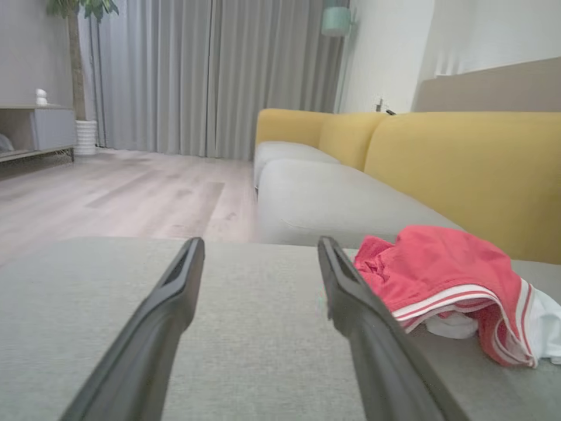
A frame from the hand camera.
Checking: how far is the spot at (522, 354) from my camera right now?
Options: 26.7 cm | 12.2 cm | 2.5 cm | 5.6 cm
26.7 cm
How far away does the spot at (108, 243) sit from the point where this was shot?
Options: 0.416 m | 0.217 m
0.416 m
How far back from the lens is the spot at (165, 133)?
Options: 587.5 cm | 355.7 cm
355.7 cm
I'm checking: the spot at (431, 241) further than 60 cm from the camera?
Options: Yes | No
No
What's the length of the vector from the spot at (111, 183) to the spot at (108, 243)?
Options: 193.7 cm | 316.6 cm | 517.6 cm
193.7 cm
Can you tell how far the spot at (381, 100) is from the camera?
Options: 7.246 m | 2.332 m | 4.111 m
2.332 m
